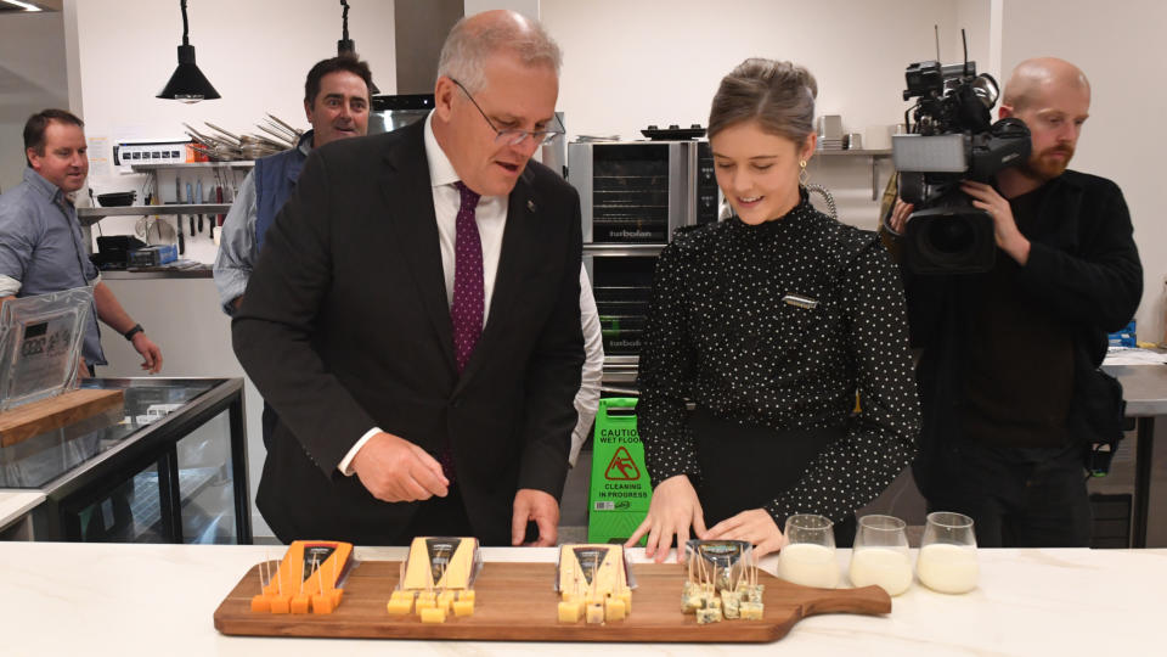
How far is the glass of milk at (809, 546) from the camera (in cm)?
124.2
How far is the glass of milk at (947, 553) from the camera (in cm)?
125.5
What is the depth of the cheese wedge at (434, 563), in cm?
125.4
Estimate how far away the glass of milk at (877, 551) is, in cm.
124.1
